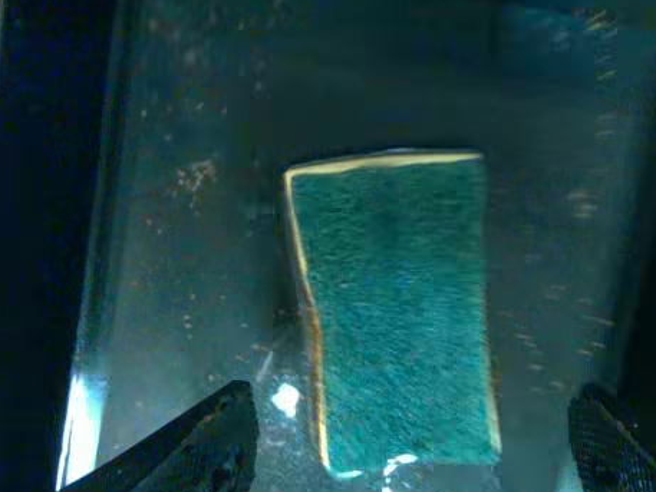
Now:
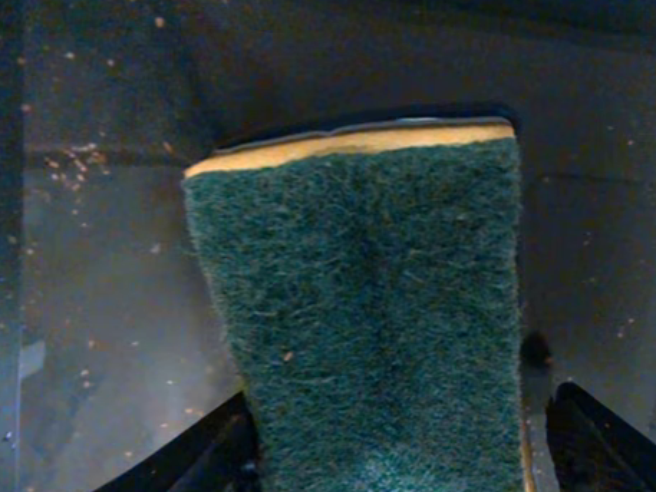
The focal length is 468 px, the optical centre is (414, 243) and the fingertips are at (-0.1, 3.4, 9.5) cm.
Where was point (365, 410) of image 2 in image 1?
[386, 329]
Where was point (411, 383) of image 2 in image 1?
[416, 311]
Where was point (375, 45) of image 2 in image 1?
[387, 91]
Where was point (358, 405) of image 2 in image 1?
[382, 324]
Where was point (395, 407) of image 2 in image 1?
[405, 328]
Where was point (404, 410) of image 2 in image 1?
[411, 330]
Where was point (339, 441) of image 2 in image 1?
[371, 347]
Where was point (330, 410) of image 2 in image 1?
[366, 325]
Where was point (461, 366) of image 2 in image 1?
[448, 297]
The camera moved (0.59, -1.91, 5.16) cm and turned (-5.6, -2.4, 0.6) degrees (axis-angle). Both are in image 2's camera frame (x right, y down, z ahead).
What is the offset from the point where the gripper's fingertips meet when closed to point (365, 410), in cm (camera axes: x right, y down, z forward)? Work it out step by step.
In image 1: (386, 329)
Lens distortion: small
With the camera's turn undone = (386, 329) rotated by (5.6, 2.4, -0.6) degrees = (407, 282)
Disparity in y = 282 - 410 = -128 px
Pixels from centre = 282 - 243 = 39 px
Depth = (focal length · move down - pixels from centre · move ahead) / disparity = (468 · (-1.91) - 39 · 5.16) / (-128) = (-893.88 - 201.24) / (-128) = -1095.12 / (-128) = 8.6 cm
Right of the camera = (x - centre x) · depth / focal length = (365 - 414) · 8.6 / 468 = -0.9 cm
Down from the camera = (y - centre y) · depth / focal length = (410 - 243) · 8.6 / 468 = 3.1 cm
Offset = (right, down, depth) - fingertips = (-0.9, 3.1, 8.6) - (-0.1, 3.4, 9.5) = (-0.8, -0.3, -0.9) cm
Would closing now pinch that exact spot? yes
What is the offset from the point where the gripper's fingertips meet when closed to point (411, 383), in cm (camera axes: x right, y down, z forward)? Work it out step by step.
In image 1: (416, 311)
Lens distortion: small
With the camera's turn undone = (416, 311) rotated by (5.6, 2.4, -0.6) degrees = (436, 265)
Disparity in y = 265 - 383 = -118 px
Pixels from centre = 265 - 243 = 22 px
Depth = (focal length · move down - pixels from centre · move ahead) / disparity = (468 · (-1.91) - 22 · 5.16) / (-118) = (-893.88 - 113.52) / (-118) = -1007.4 / (-118) = 8.5 cm
Right of the camera = (x - centre x) · depth / focal length = (411 - 414) · 8.5 / 468 = -0.1 cm
Down from the camera = (y - centre y) · depth / focal length = (383 - 243) · 8.5 / 468 = 2.5 cm
Offset = (right, down, depth) - fingertips = (-0.1, 2.5, 8.5) - (-0.1, 3.4, 9.5) = (0.0, -0.9, -1.0) cm
Would closing now pinch that exact spot? maybe
